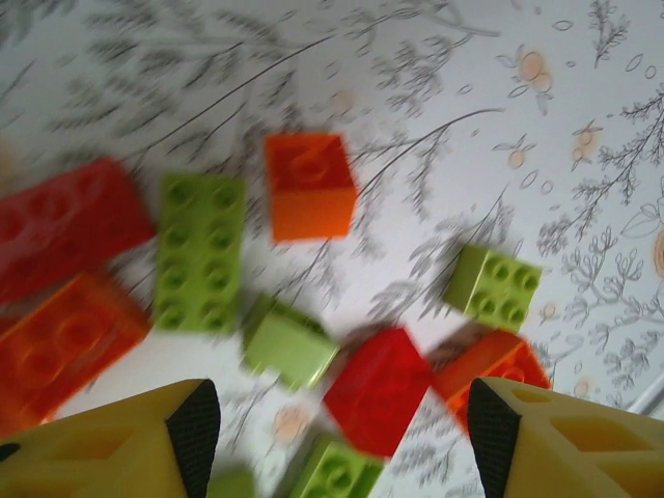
Q1. Measuring horizontal pixel position from the image's left edge, is the green brick seen at <201, 223> farther from that edge than the orange lego seen at <312, 186>?
A1. no

Q2. Does nudging the orange lego seen at <312, 186> toward the right edge of the picture mean closing in on the red lego seen at <63, 225> sideways?
A2. no

Q3. Suppose the image is rotated so its right edge becomes the top edge. Would the red lego seen at <63, 225> be below or above the green brick seen at <201, 223>?
A3. below

